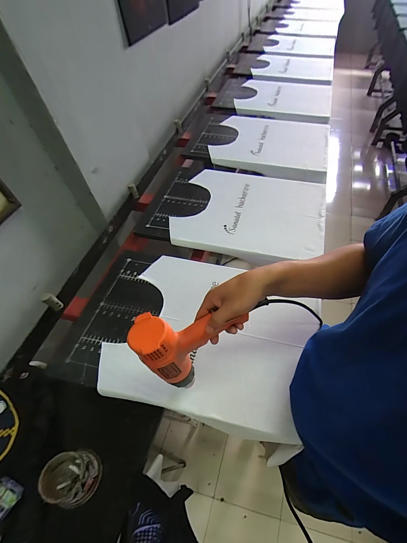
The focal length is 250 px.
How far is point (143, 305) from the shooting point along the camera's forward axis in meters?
0.683

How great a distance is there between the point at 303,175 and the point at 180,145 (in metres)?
0.613

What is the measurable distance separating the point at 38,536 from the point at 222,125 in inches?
62.41

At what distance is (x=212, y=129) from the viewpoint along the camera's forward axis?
133.1 cm

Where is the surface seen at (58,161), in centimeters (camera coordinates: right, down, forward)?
(-39.4, -29.4, 80.2)

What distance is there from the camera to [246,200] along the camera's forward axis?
3.108 feet

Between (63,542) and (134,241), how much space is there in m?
0.751

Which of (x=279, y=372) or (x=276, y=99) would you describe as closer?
(x=279, y=372)

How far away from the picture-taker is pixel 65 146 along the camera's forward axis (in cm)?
77.9

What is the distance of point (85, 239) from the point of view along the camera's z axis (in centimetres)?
93.9

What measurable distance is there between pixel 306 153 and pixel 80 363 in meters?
1.184

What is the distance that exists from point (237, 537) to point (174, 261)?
3.964ft

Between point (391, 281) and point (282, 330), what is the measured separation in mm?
355

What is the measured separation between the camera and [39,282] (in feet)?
2.616

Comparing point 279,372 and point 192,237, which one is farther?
point 192,237

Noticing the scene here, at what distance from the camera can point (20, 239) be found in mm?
768

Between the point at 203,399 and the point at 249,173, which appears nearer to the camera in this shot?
the point at 203,399

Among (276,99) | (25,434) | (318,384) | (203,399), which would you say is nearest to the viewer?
(318,384)

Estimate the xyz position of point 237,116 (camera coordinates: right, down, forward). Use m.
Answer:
(0.196, -0.786, 1.424)

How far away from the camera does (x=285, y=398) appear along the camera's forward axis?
0.486 metres

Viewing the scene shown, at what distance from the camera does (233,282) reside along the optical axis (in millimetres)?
376

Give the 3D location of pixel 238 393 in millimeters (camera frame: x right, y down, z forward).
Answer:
(78, 268, 508)

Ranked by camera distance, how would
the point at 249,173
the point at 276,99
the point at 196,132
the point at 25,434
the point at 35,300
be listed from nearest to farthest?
the point at 25,434 → the point at 35,300 → the point at 249,173 → the point at 196,132 → the point at 276,99
